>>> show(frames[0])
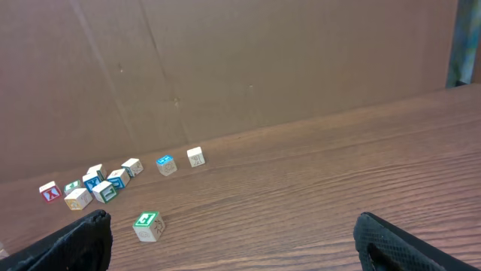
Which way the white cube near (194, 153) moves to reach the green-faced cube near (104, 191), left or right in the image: left.
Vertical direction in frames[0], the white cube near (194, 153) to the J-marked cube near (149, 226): down.
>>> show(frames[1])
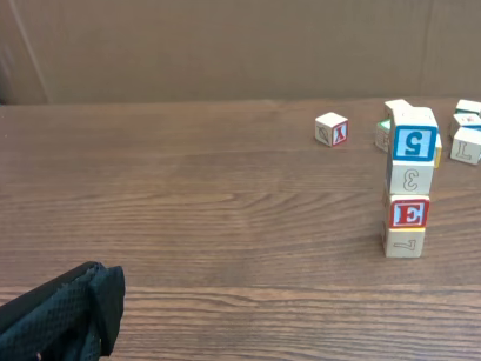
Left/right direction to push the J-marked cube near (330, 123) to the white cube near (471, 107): right.
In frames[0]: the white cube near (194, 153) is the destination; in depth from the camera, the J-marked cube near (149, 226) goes farther
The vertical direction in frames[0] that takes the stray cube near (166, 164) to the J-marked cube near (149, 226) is down.
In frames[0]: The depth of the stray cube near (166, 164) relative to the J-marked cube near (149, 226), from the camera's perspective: farther.
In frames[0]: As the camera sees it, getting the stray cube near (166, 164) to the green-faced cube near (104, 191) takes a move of 112 millimeters left, 49 millimeters down and 36 millimeters back.
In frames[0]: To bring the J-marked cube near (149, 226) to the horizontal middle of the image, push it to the right.
